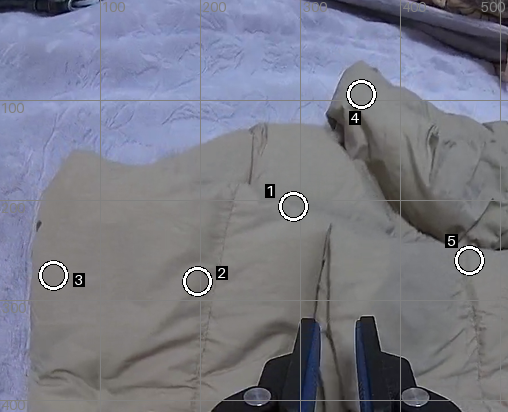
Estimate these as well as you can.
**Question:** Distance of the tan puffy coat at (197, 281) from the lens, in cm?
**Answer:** 16.0 centimetres

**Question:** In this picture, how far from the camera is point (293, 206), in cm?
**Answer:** 19.4 centimetres

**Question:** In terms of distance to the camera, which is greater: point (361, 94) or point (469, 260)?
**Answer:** Point (361, 94)

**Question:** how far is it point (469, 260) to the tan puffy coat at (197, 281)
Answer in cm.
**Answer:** 16.8 centimetres

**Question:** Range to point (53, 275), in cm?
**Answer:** 15.3 centimetres

